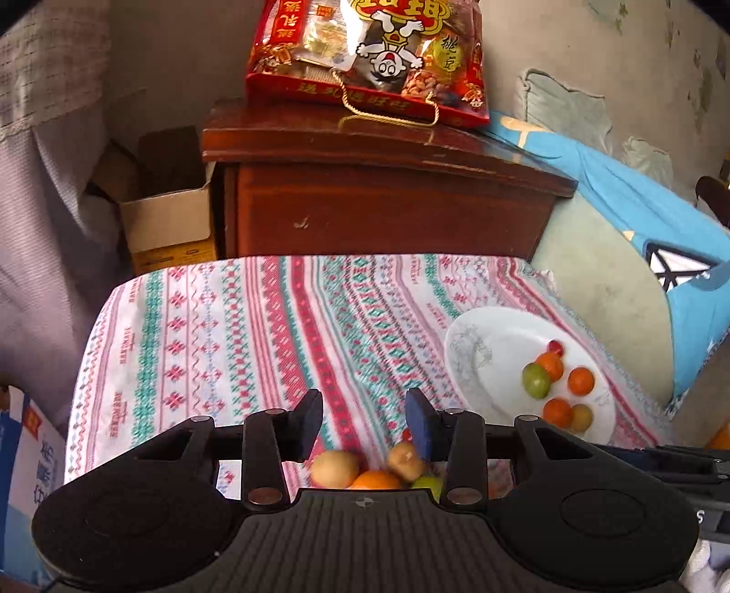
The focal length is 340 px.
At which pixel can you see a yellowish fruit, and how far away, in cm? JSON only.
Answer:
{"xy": [334, 468], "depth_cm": 19.5}

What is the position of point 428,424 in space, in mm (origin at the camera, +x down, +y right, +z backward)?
(35, 20, -103)

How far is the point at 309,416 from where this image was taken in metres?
0.112

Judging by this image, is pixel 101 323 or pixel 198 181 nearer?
pixel 101 323

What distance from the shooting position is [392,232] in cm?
37.1

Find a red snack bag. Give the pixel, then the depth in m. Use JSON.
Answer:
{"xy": [365, 59], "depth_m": 0.388}

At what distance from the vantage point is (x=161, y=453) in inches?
2.84

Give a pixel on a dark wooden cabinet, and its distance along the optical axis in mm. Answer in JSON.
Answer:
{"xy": [383, 200], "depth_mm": 339}

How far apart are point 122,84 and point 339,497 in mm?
743

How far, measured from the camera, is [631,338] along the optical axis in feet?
1.191

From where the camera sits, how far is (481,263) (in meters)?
0.445

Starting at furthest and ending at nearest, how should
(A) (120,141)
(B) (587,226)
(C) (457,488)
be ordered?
1. (A) (120,141)
2. (B) (587,226)
3. (C) (457,488)

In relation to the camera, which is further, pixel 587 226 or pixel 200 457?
pixel 587 226

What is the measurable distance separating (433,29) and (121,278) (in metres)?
0.586

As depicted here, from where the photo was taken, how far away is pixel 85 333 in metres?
0.330

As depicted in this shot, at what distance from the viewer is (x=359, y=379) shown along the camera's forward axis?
27.8cm

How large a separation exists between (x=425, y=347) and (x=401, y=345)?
25mm

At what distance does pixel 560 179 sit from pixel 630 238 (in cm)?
13.0

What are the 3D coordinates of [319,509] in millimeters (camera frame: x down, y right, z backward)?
(37, -9, -57)

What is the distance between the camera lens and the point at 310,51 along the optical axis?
368 millimetres

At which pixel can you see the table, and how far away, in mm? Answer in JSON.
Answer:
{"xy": [237, 329], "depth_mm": 295}
